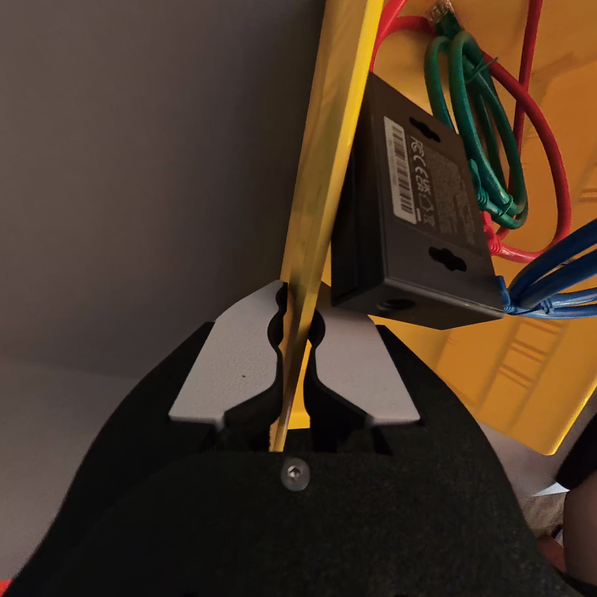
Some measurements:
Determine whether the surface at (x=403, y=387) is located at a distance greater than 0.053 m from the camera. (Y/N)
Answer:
Y.
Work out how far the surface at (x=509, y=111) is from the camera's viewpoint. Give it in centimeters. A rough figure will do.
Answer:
It's roughly 19 cm from the lens.
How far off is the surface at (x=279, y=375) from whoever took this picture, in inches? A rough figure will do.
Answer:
Depth: 3 in.
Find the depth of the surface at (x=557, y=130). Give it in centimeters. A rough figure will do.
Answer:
Looks like 18 cm.
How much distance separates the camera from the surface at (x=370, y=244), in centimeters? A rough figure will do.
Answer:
Somewhere near 7 cm.
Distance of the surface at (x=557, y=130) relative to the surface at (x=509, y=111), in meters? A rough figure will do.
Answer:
~0.04 m
